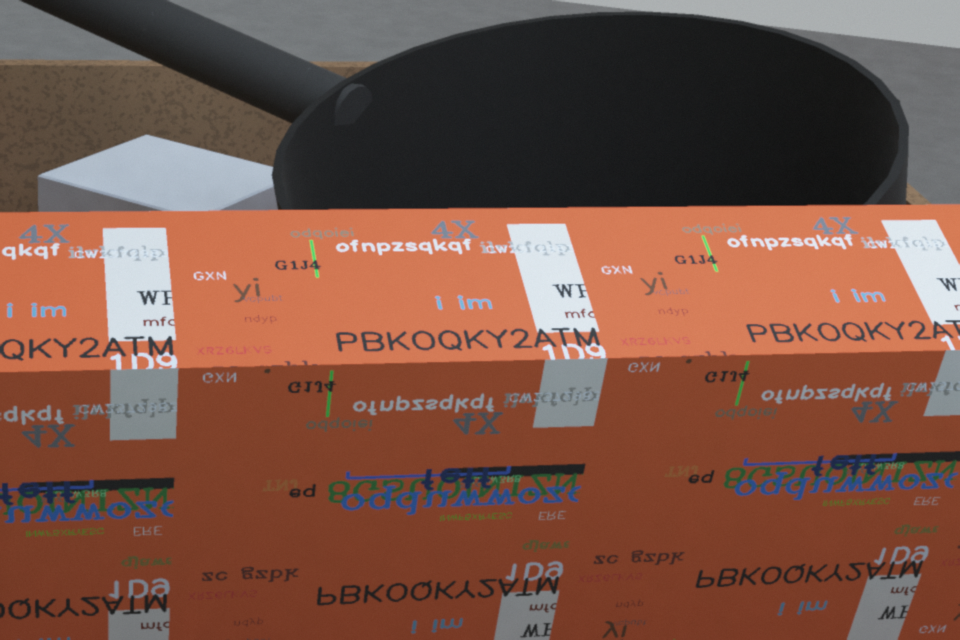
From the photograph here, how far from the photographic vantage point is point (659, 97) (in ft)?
2.507

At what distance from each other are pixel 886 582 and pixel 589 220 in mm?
128

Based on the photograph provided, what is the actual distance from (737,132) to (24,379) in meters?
0.356

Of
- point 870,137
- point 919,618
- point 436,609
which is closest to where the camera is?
point 436,609

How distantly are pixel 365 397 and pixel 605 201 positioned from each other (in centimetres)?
31.5

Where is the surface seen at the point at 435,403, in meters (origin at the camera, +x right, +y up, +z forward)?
(-0.010, -0.019, 0.494)

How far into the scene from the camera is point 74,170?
2.817 ft

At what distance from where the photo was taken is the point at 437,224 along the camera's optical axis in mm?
525

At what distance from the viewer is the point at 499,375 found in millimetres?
492

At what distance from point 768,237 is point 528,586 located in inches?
4.24

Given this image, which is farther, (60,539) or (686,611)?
(686,611)

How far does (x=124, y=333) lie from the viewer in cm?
48.1

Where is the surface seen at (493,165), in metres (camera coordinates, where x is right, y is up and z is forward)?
(0.005, 0.056, 0.776)

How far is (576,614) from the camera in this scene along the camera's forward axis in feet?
1.811

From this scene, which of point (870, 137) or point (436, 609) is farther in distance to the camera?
point (870, 137)

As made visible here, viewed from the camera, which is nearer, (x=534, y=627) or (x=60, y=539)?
(x=60, y=539)

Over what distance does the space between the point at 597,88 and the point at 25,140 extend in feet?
0.986

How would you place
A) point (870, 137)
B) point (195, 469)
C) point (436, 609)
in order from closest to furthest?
point (195, 469), point (436, 609), point (870, 137)

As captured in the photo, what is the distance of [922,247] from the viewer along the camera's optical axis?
21.33 inches

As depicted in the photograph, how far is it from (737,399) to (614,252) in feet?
0.158

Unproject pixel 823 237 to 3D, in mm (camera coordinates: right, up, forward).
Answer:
(87, 21, 540)

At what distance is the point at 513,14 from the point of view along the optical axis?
5.199 meters

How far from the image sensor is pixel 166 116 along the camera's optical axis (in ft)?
3.120
